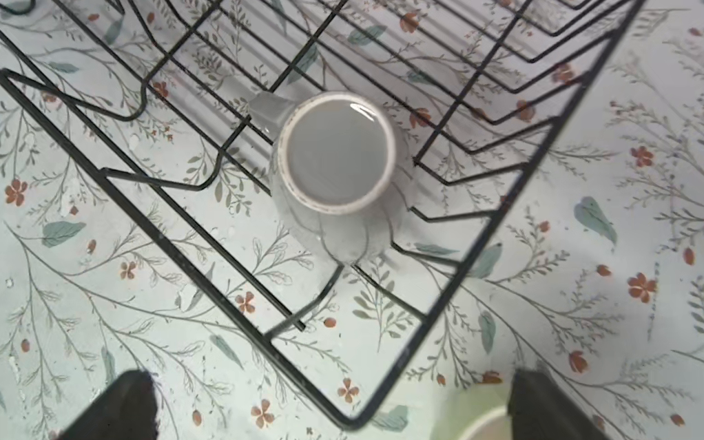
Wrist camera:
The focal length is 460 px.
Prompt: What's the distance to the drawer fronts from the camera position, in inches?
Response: I can't find the drawer fronts in this picture.

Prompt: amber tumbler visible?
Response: no

